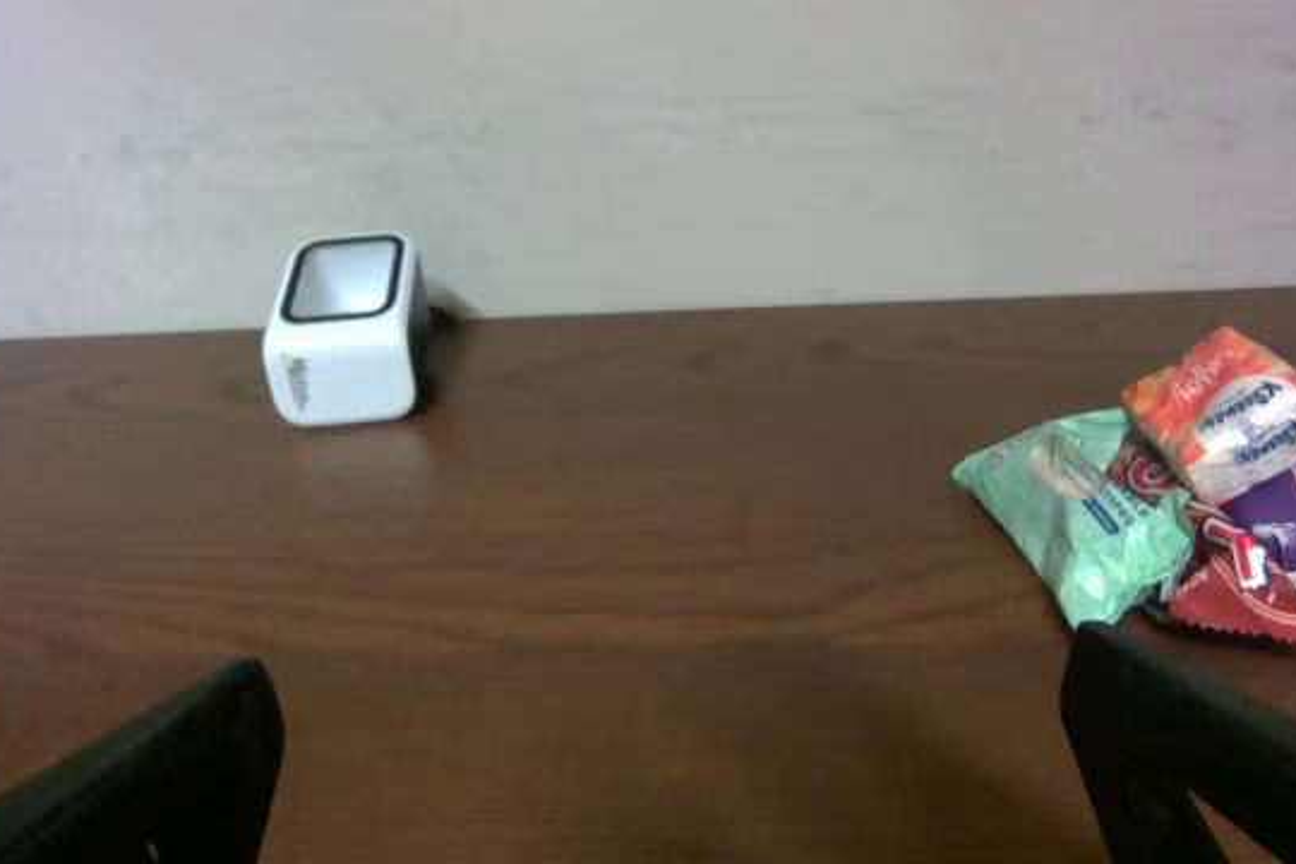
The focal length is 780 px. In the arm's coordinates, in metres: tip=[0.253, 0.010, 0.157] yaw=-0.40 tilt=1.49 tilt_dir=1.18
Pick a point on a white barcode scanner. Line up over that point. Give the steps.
White barcode scanner: at (346, 337)
Spot straight below the gripper: below the image
Error right in the image ≈ -0.190 m
Error up in the image ≈ 0.366 m
Image right, in the arm's axes = (cos(yaw), sin(yaw)) = (cos(-0.40), sin(-0.40)) = (0.921, -0.389)
Image up, in the arm's axes = (-sin(yaw), cos(yaw)) = (0.389, 0.921)
Move = error right * image right + error up * image up = -0.190 * (0.921, -0.389) + 0.366 * (0.389, 0.921) = (-0.033, 0.411) m
Target = tip + move = (0.253, 0.010) + (-0.033, 0.411) = (0.220, 0.421) m
Distance to move = sqrt((-0.033)^2 + 0.411^2) = 0.412 m
Lined up before moving (within 0.02 m)? 0.412 >= 0.02, so no
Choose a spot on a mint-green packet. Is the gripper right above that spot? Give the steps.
Mint-green packet: at (1102, 543)
Spot straight below the gripper: below the image
Error right in the image ≈ 0.169 m
Error up in the image ≈ 0.178 m
Image right, in the arm's axes = (cos(yaw), sin(yaw)) = (cos(-0.40), sin(-0.40)) = (0.921, -0.389)
Image up, in the arm's axes = (-sin(yaw), cos(yaw)) = (0.389, 0.921)
Move = error right * image right + error up * image up = 0.169 * (0.921, -0.389) + 0.178 * (0.389, 0.921) = (0.225, 0.098) m
Target = tip + move = (0.253, 0.010) + (0.225, 0.098) = (0.478, 0.108) m
Distance to move = sqrt(0.225^2 + 0.098^2) = 0.245 m
Lined up (within 0.02 m)? 0.245 >= 0.02, so no
